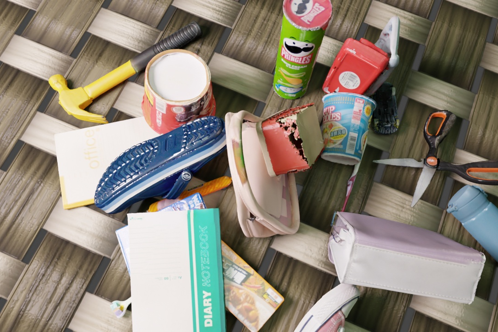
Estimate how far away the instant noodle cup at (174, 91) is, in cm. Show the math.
Edges: (171, 49), (171, 130)
Physical size ≈ 14.4 cm
Size in pixels = 130 − 49 = 81 px
Focal length ≈ 420 px
Distance from the camera = focal length × physical size ÷ size in pixels = 420 × 14.4 ÷ 81 = 74.7 cm
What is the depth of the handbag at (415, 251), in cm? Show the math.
Edges: (327, 243), (481, 274)
Physical size ≈ 24.8 cm
Size in pixels = √((481 − 327)² + (274 − 243)²) = 157 px
Distance from the camera = focal length × physical size ÷ size in pixels = 420 × 24.8 ÷ 157 = 66.3 cm
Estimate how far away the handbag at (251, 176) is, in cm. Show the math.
Edges: (245, 110), (268, 237)
Physical size ≈ 19.8 cm
Size in pixels = √((268 − 245)² + (237 − 110)²) = 129 px
Distance from the camera = focal length × physical size ÷ size in pixels = 420 × 19.8 ÷ 129 = 64.5 cm
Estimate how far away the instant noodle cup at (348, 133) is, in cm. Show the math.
Edges: (348, 93), (348, 164)
Physical size ≈ 12.9 cm
Size in pixels = 164 − 93 = 71 px
Distance from the camera = focal length × physical size ÷ size in pixels = 420 × 12.9 ÷ 71 = 76.3 cm
